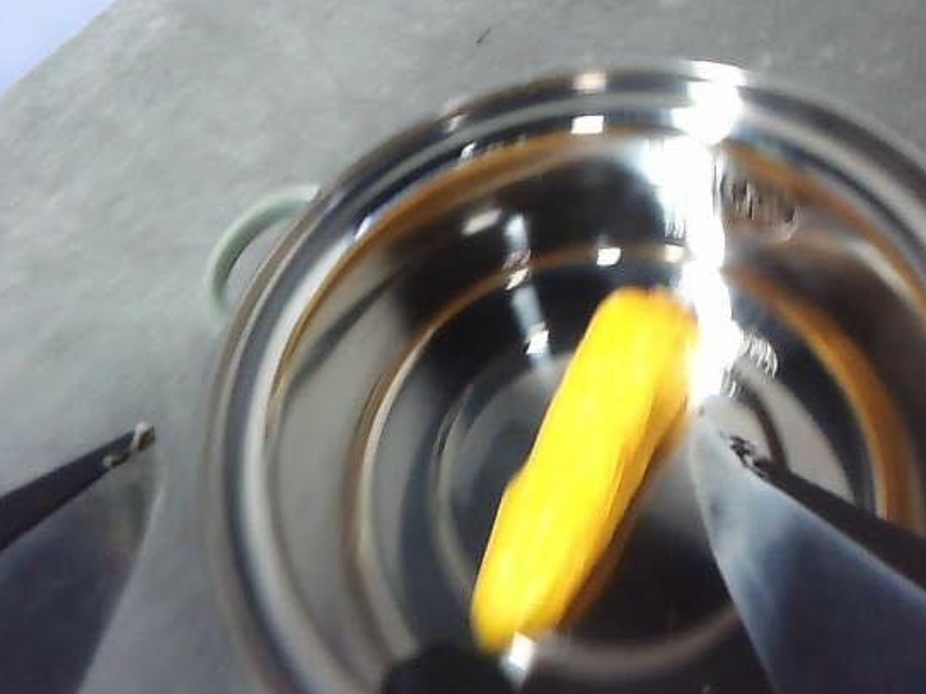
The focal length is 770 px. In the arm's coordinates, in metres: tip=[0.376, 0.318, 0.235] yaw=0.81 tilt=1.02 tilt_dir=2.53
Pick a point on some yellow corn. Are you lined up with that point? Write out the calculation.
Yellow corn: pixel (587, 464)
Going straight down, the gripper lands at: (533, 633)
Offset right in the image: about 0.023 m
Offset up in the image: about 0.048 m
Image right, in the arm's axes = (cos(yaw), sin(yaw)) = (cos(0.81), sin(0.81)) = (0.689, 0.724)
Image up, in the arm's axes = (-sin(yaw), cos(yaw)) = (-0.724, 0.689)
Move = offset right * image right + offset up * image up = 0.023 * (0.689, 0.724) + 0.048 * (-0.724, 0.689) = (-0.019, 0.050) m
New position = tip + move = (0.376, 0.318) + (-0.019, 0.050) = (0.357, 0.368) m
Distance to move = sqrt((-0.019)^2 + 0.050^2) = 0.053 m
Lined up (within 0.02 m)? 0.053 >= 0.02, so no
